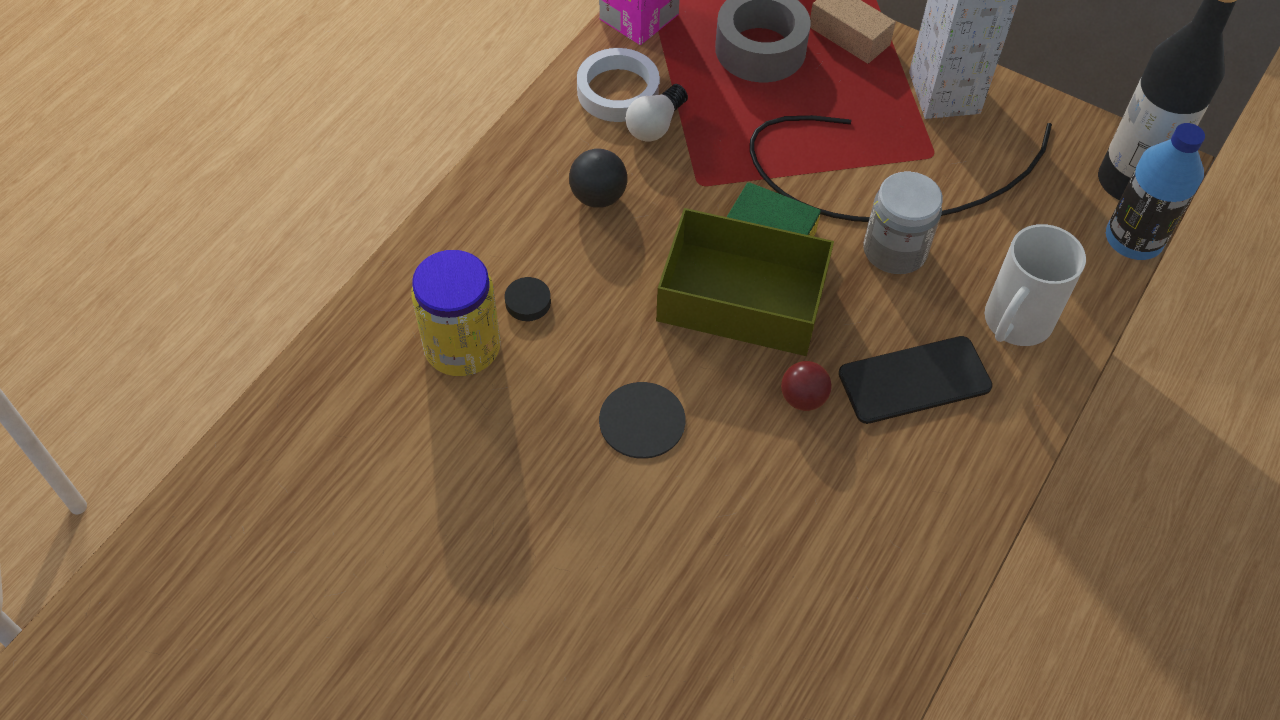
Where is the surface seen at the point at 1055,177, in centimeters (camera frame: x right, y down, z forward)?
(48.8, -21.5, 155.0)

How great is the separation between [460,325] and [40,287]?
147.0 cm

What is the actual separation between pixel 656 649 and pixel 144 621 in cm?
48.2

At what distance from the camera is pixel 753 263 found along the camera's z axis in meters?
1.472

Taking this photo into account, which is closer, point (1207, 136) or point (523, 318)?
point (523, 318)

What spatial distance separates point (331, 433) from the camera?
1351 mm

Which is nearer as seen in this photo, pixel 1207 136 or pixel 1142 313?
pixel 1207 136

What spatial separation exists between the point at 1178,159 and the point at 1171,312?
1161 millimetres

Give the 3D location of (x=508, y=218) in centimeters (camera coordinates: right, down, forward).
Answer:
(-15.0, -16.2, 150.6)

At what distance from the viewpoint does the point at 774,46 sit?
1.592m

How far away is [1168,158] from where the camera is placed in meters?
1.376

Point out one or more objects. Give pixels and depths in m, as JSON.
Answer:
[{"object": "coaster", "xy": [642, 420], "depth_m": 1.360}, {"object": "ball", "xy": [806, 385], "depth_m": 1.334}]

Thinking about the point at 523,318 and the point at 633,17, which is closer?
the point at 523,318

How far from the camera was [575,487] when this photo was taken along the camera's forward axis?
1.322 meters

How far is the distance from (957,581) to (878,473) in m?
0.134

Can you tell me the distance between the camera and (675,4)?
1665 mm

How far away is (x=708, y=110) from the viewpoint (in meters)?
1.599

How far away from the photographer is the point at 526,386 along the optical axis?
4.544ft
